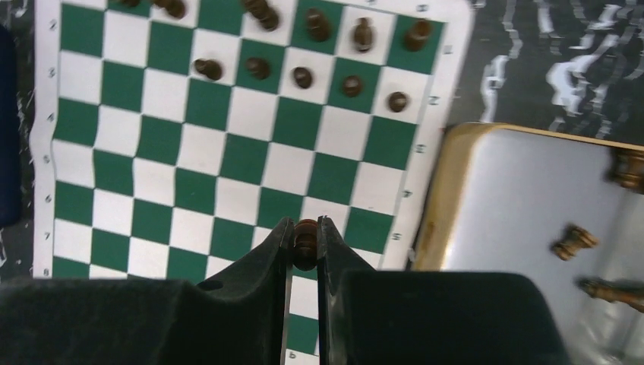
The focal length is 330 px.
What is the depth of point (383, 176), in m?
0.26
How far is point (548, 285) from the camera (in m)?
0.27
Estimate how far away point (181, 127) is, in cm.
27.0
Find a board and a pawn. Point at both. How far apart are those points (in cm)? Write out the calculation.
Board: pixel (180, 156), depth ~ 27.4 cm
Pawn: pixel (258, 66), depth ~ 24.2 cm
Offset across the image ~ 9.6 cm
Depth offset = 27.4 - 24.2 = 3.2 cm
Distance = sqrt(offset across the image**2 + depth offset**2) = sqrt(9.6**2 + 3.2**2) = 10.1 cm
